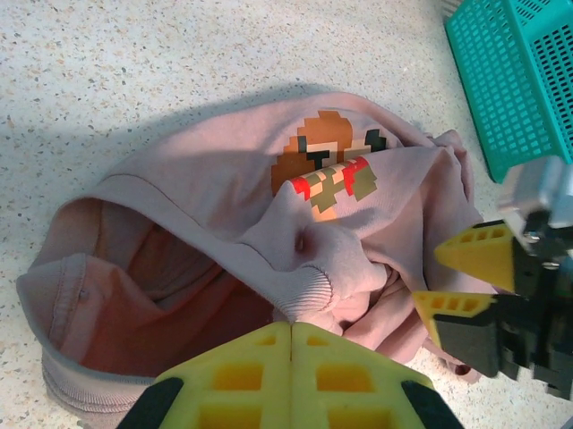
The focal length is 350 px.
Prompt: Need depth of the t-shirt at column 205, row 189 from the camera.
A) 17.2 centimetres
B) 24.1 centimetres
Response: B) 24.1 centimetres

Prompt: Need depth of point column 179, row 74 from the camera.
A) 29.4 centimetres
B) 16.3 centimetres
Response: A) 29.4 centimetres

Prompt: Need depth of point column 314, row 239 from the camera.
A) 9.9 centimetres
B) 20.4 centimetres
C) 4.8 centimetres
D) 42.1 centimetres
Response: B) 20.4 centimetres

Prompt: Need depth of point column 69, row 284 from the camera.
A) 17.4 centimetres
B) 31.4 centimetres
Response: A) 17.4 centimetres

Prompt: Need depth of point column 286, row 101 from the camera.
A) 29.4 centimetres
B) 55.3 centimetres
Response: A) 29.4 centimetres

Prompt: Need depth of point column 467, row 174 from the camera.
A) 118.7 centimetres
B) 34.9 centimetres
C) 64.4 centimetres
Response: B) 34.9 centimetres

